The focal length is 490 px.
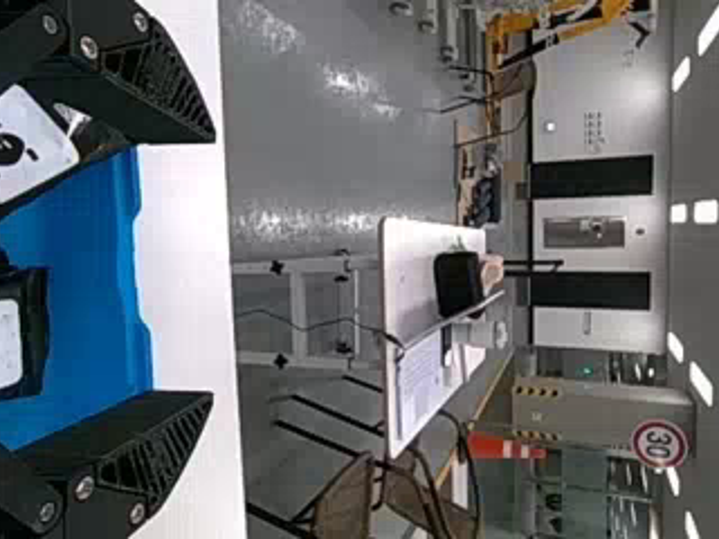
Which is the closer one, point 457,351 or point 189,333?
point 189,333

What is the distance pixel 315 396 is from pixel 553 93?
871.4 cm

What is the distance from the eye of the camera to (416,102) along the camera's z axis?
3553 mm

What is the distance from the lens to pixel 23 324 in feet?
1.098

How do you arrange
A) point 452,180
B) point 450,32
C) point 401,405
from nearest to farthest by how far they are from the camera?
point 401,405 < point 450,32 < point 452,180

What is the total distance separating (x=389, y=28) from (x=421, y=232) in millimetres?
2183

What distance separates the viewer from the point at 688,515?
6865 millimetres

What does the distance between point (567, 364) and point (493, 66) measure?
6193mm

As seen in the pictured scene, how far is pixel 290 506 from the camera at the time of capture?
2066 mm

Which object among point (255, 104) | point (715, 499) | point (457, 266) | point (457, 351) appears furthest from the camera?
point (715, 499)

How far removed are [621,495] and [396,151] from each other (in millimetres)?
8199

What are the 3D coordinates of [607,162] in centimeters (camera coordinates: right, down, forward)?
(461.6, -198.8, 874.1)

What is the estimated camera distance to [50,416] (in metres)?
0.371

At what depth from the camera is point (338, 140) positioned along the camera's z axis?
248.7cm

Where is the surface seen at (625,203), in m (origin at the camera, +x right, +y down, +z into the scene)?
(4.934, -1.231, 8.696)

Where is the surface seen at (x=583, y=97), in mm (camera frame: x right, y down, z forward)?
(4171, -3213, 8787)

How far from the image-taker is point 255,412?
1.867 m

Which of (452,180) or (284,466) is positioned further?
(452,180)

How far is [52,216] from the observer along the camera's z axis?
14.17 inches

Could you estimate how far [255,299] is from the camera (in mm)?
1876

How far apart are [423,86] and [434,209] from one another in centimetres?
96.9

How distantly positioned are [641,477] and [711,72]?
21.778 ft
